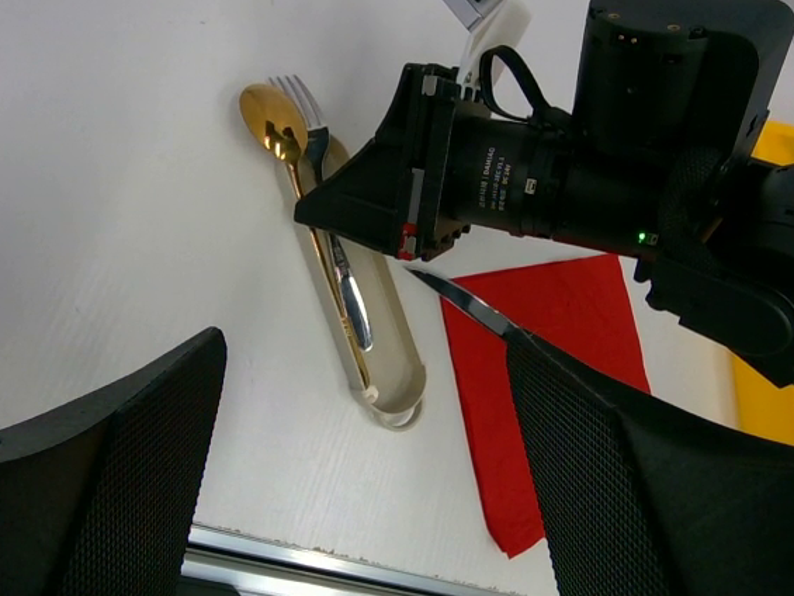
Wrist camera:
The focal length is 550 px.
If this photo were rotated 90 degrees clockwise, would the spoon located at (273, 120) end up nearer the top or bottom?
top

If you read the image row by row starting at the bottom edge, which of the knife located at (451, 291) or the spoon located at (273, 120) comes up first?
the knife

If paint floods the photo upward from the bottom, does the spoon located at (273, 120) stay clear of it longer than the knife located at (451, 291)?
yes

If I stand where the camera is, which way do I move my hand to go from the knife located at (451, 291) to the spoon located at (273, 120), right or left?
left

